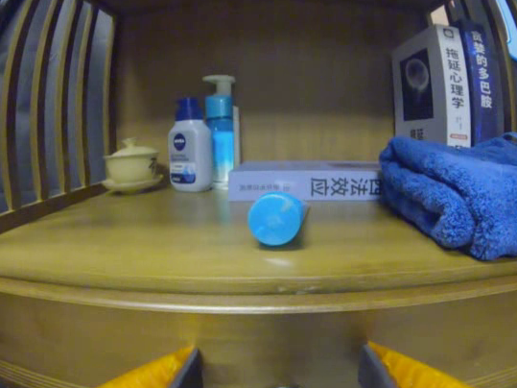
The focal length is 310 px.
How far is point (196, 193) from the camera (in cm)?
38.2
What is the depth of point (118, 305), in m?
0.134
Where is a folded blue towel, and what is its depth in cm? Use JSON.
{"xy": [495, 197], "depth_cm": 14.4}
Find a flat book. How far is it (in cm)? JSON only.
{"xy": [303, 181], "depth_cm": 32.1}
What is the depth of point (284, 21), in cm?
39.5
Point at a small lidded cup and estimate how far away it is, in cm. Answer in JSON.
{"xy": [131, 165], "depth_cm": 37.4}
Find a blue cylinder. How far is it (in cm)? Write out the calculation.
Position in the image: (275, 218)
Edges: (250, 211), (301, 228)
Span in the image = sqrt((301 - 250)^2 + (228 - 211)^2) = 54 px
True span: about 3.2 cm
Distance = focal length * true span / span in the image = 310 * 3.2 / 54 = 18.4 cm
